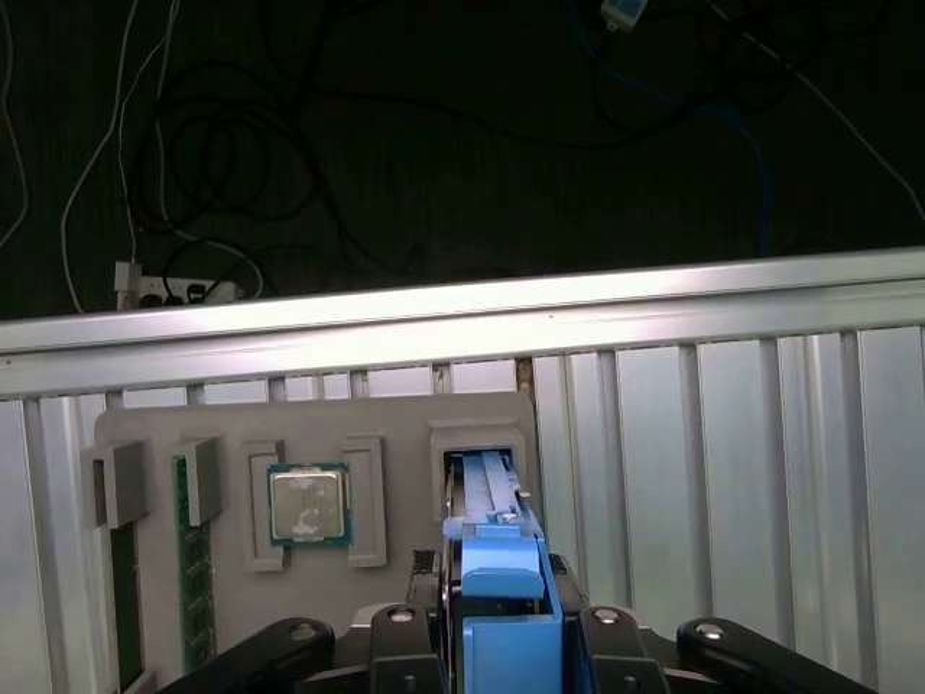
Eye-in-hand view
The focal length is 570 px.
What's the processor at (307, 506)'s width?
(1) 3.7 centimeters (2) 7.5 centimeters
(1) 3.7 centimeters
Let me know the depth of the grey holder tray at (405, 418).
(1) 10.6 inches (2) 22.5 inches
(1) 10.6 inches
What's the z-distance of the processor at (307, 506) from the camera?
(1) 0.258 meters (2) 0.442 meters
(1) 0.258 meters
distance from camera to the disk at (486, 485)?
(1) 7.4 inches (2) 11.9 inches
(1) 7.4 inches
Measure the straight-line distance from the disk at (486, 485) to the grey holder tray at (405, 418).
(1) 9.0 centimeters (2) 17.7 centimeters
(1) 9.0 centimeters
